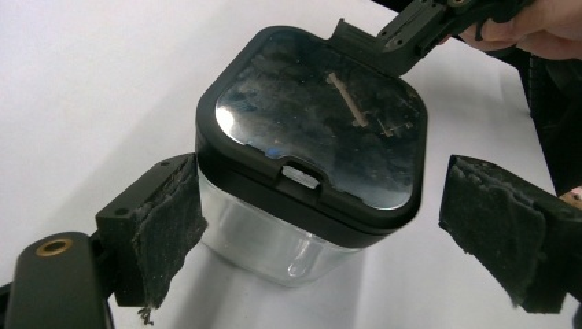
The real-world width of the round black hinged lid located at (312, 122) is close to 0.073 meters.
